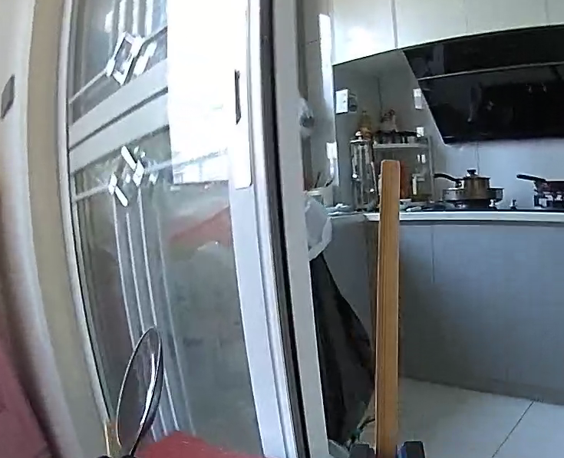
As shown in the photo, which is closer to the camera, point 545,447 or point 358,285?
point 545,447

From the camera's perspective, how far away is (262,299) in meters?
0.561

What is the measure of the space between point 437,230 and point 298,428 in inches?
60.26

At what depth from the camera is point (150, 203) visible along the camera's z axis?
75.8cm

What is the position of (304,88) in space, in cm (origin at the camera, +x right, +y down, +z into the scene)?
(9.5, -78.2, 254.8)

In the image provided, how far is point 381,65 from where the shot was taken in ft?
7.829

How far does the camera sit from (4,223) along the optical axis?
130.0 cm

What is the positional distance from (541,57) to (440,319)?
127.3 centimetres

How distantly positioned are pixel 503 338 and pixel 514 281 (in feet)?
0.813

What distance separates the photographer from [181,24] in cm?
64.9

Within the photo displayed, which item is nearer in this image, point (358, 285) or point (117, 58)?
point (117, 58)

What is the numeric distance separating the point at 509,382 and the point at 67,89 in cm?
188.5

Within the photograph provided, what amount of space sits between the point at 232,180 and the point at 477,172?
199.2 centimetres

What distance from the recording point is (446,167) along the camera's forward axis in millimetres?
2382

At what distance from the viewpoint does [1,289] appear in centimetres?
137.9

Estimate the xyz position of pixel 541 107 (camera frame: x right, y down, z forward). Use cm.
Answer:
(116.8, -63.5, 195.1)

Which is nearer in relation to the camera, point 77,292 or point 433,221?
point 77,292

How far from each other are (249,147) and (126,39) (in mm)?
430

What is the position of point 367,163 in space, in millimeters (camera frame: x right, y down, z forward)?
(438, -357, 2478)

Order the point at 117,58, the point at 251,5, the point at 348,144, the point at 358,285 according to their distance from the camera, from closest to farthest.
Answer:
the point at 251,5
the point at 117,58
the point at 358,285
the point at 348,144

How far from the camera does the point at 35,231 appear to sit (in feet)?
3.408

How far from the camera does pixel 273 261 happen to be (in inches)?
21.51

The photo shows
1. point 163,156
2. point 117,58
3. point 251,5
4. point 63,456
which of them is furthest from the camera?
point 63,456
